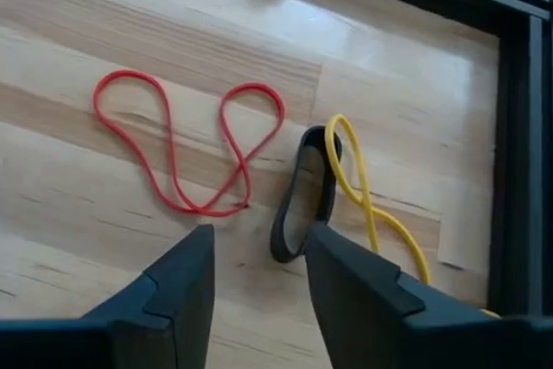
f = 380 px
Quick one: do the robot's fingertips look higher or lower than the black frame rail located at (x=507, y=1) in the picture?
In the picture, the robot's fingertips appear lower than the black frame rail located at (x=507, y=1).
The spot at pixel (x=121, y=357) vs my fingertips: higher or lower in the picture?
The spot at pixel (x=121, y=357) is lower in the picture.
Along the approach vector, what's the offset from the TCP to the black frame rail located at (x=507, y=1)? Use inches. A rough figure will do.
5 in.
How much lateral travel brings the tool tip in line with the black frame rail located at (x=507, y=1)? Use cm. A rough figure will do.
For the black frame rail located at (x=507, y=1): 15 cm to the right.
